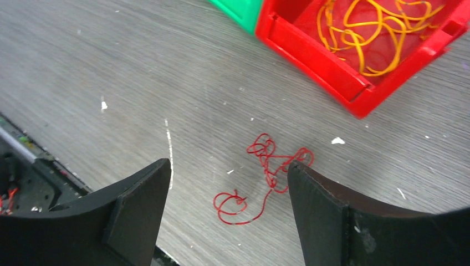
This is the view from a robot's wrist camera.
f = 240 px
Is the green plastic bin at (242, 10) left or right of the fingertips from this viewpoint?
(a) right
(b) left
(a) right
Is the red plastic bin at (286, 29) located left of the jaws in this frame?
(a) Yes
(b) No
(b) No
